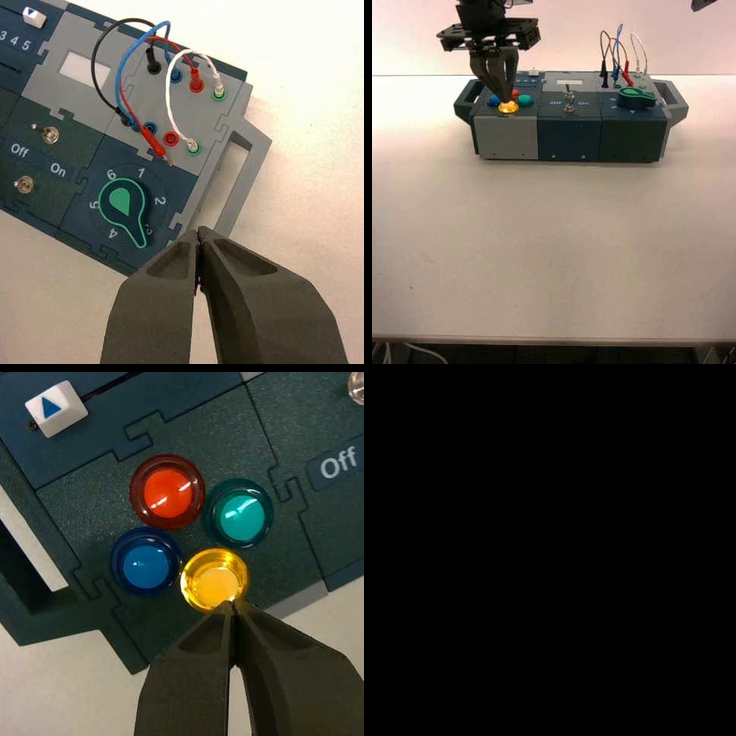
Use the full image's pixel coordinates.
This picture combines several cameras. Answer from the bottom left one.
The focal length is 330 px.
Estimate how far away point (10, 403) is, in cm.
12.8
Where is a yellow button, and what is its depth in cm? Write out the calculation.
Pixel: (214, 579)
Edge pixels: (181, 591), (246, 565)
Size in pixels = √((246 − 181)² + (591 − 565)²) = 70 px
Actual size ≈ 3.3 cm
Depth = focal length × actual size ÷ size in pixels = 330 × 3.3 ÷ 70 = 15.6 cm
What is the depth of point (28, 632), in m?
0.154
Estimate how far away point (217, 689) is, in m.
0.072
